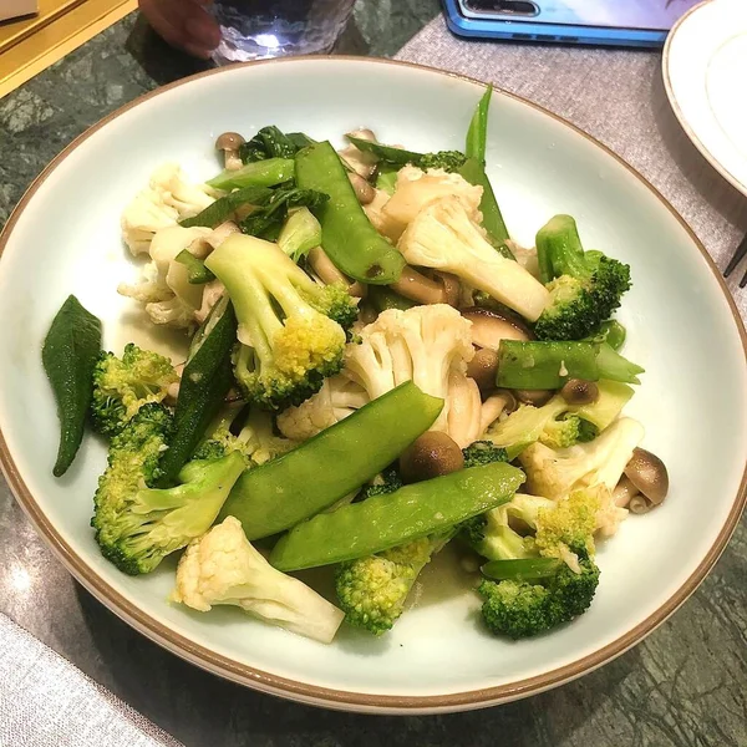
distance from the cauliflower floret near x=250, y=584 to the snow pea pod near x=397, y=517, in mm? 52 millimetres
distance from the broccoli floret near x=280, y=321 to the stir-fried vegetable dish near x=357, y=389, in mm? 43 millimetres
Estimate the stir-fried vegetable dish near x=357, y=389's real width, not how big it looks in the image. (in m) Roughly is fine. 0.22 metres
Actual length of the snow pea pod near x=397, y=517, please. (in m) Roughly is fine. 0.09 metres
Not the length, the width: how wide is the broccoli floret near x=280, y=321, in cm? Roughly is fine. 4 centimetres
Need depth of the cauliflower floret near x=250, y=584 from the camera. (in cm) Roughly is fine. 36 centimetres
